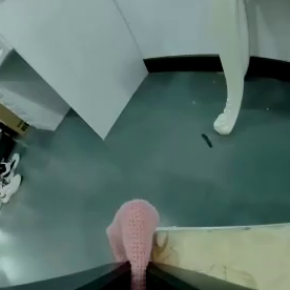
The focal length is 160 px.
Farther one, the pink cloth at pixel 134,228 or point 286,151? The more distant is point 286,151.
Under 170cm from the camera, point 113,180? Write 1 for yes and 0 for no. 1
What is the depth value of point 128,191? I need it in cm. About 62.7cm.
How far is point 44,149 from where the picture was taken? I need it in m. About 1.124m from the camera.
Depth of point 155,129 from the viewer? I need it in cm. Its depth is about 76.8cm.
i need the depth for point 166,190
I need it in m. 0.568m.
